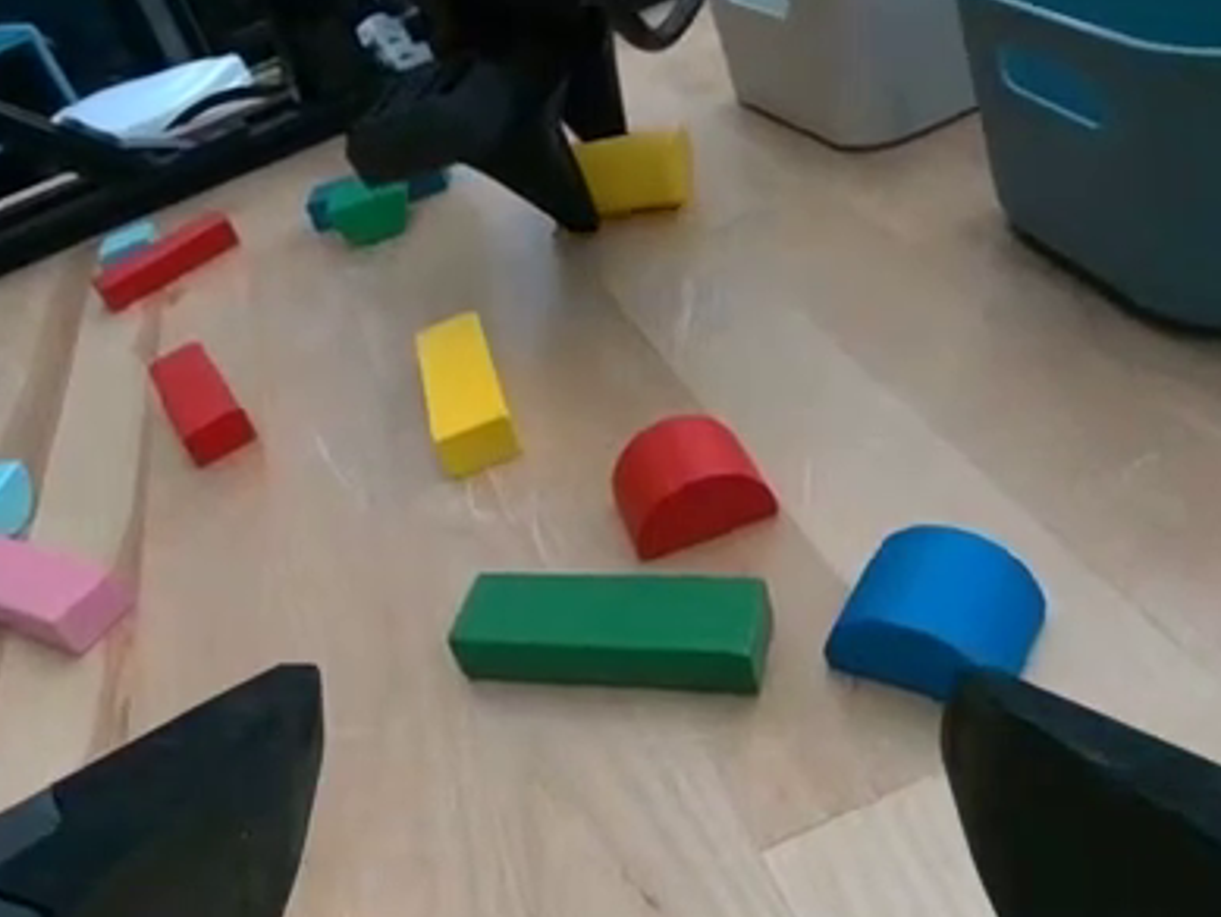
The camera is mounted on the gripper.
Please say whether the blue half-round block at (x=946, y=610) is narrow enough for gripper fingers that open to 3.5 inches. yes
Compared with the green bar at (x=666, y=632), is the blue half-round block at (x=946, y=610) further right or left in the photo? right
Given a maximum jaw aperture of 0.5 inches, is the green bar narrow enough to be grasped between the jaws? no
